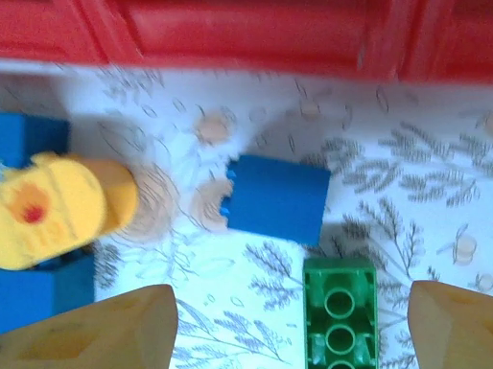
1. The arm must reach the blue plastic brick at pixel <22, 298>, starting from the blue lego at pixel <278, 199>; which direction across the image is that, right or left? Format: JSON
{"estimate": "left"}
2. Cropping away the half of the image without the blue plastic brick at pixel <22, 298>, which half would be kept, left or right? Format: JSON
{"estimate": "left"}
3. The green brick at pixel <340, 300> would end up on which side, right or left, if the picture were turned through 180°? Format: JSON
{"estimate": "left"}
